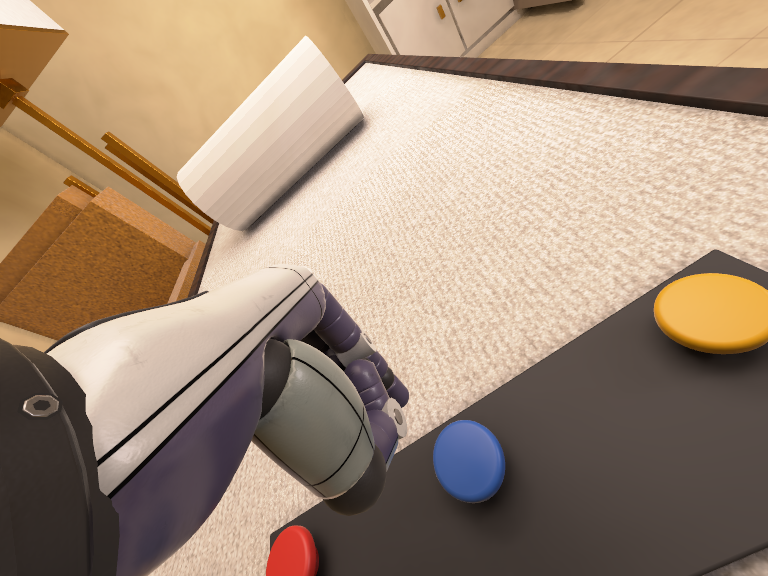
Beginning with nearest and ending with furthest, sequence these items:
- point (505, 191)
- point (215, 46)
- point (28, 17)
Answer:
1. point (505, 191)
2. point (28, 17)
3. point (215, 46)

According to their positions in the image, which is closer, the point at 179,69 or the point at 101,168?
the point at 179,69

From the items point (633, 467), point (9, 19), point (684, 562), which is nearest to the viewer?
point (684, 562)

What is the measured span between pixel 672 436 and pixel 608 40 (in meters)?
2.260

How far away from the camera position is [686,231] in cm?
24.3

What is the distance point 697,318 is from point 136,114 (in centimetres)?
356.2

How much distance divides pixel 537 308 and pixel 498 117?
0.366 meters

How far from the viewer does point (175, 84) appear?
2465 mm

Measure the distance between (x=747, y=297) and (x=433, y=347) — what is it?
8.88 inches

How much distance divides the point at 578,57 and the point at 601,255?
6.862 feet

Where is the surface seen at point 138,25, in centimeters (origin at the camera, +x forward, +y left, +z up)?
(221.6, 181.5, 194.1)

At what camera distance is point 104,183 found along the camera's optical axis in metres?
2.729

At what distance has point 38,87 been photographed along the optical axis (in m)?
2.261

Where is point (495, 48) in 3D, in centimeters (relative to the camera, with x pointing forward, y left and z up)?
(237.3, -88.3, 189.6)

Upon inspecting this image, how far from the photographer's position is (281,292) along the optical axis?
98mm

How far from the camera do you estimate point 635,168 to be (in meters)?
0.299

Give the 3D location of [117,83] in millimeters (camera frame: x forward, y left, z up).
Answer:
(2366, 2104, 1615)

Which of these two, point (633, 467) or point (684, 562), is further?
point (633, 467)

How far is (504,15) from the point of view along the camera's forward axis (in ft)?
7.924

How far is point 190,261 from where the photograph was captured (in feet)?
5.287

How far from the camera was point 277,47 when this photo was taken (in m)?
2.505

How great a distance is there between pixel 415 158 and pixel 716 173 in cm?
42.4

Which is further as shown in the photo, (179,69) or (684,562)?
(179,69)
